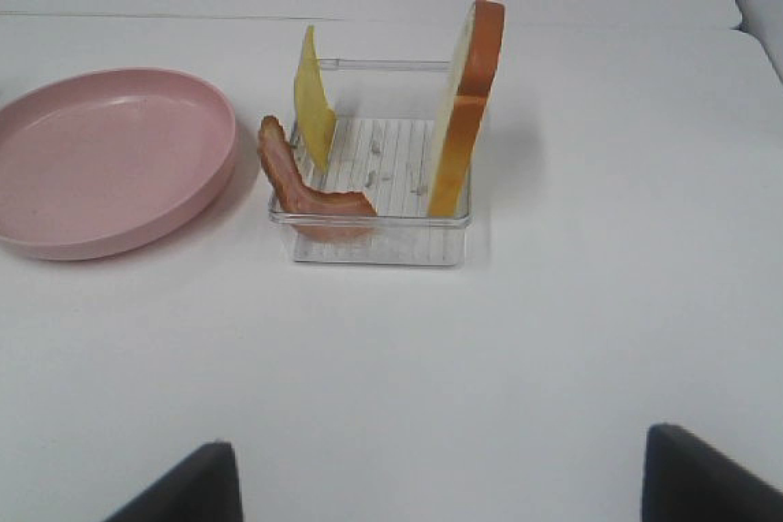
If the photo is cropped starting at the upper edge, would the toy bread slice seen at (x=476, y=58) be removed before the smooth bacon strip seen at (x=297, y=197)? yes
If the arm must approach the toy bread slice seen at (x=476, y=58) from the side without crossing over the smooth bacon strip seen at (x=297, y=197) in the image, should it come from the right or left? right
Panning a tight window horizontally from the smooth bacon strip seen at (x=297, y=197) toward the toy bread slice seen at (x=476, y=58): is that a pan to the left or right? right
